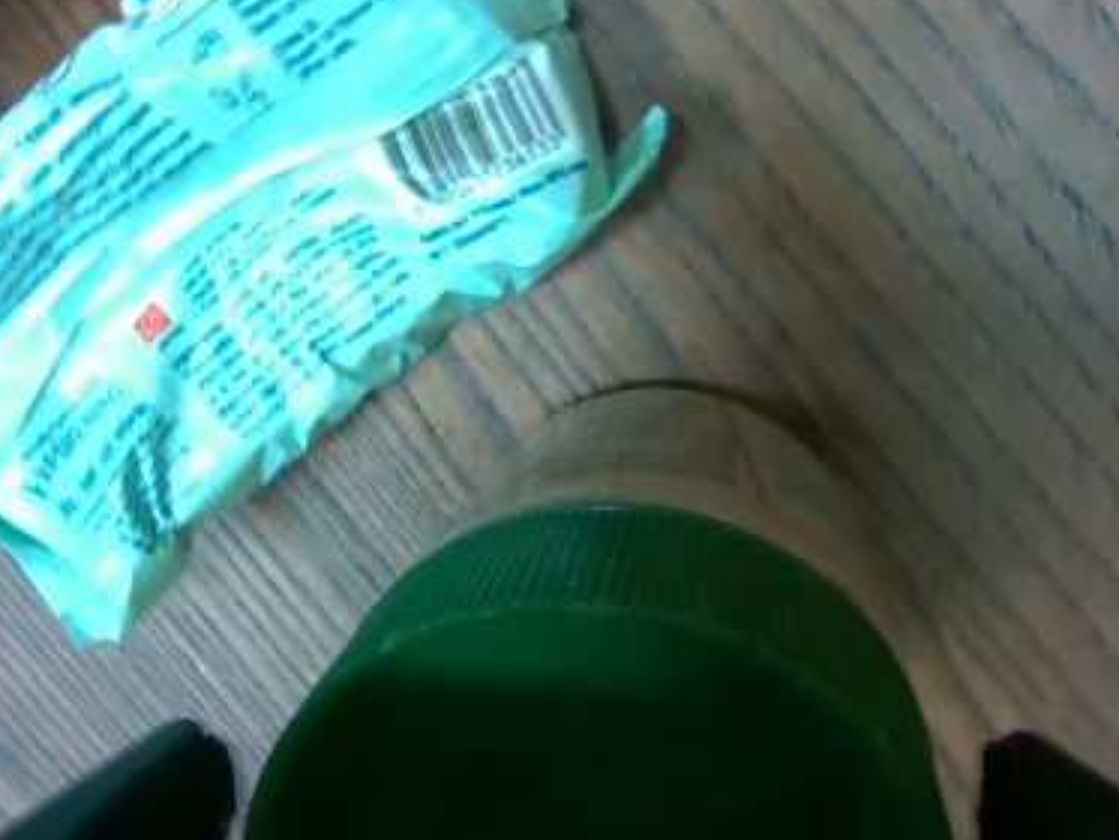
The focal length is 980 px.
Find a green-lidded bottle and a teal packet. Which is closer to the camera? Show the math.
Green-lidded bottle: at (598, 772), depth ≈ 8.0 cm
Teal packet: at (298, 169), depth ≈ 13.3 cm
Depths: 8.0 < 13.3
Closer to the camera: green-lidded bottle
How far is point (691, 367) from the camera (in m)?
0.158
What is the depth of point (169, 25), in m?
0.120
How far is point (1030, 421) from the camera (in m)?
0.153
